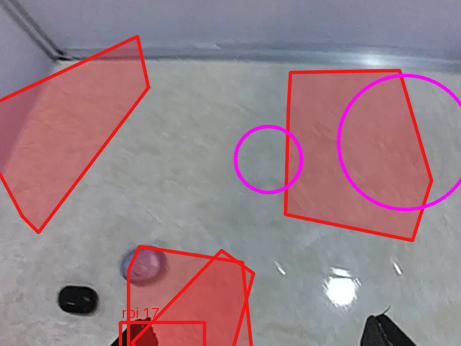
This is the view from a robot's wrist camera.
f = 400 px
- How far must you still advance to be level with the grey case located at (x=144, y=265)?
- I'd say 303 mm.
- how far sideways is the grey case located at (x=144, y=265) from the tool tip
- For the grey case located at (x=144, y=265): 140 mm left.
